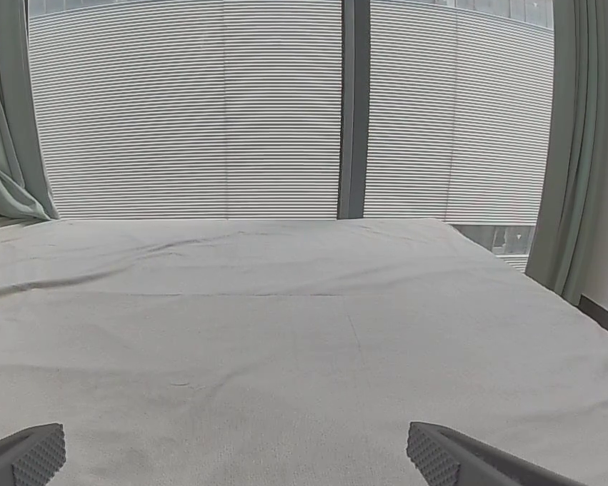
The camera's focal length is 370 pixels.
Please tell me the depth of the spot at pixel column 497, row 48 as seen from the camera. Give it in m.
Answer: 1.44
Which one is more in the foreground, the spot at pixel column 492, row 258 or the spot at pixel column 317, row 86?
Answer: spot at pixel column 492, row 258
The spot at pixel column 225, row 64 — depth, in m?
Answer: 1.37
I'd like the distance from the camera to the spot at pixel column 256, row 5. Give it in m.
Answer: 1.33
I'd like the distance from the camera to the spot at pixel column 424, row 136. Give it in m.
Answer: 1.50
Please report the distance between the lens and the spot at pixel column 486, row 93. Give it in m.
Answer: 1.49
